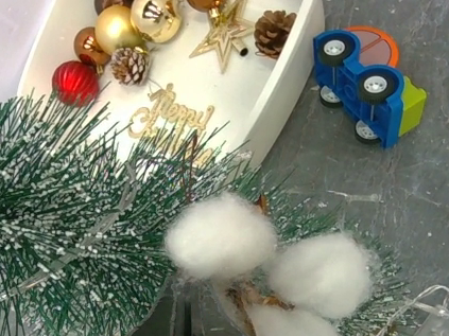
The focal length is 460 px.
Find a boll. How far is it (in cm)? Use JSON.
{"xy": [318, 273], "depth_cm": 15.1}
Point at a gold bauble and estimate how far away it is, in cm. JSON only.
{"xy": [156, 16], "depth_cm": 49.7}
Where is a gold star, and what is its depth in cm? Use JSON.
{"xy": [230, 27], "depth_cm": 47.6}
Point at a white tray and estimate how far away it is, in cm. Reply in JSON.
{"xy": [243, 91], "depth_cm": 45.6}
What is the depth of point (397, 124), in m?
0.33
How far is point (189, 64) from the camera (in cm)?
50.7
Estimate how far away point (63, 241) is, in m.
0.14
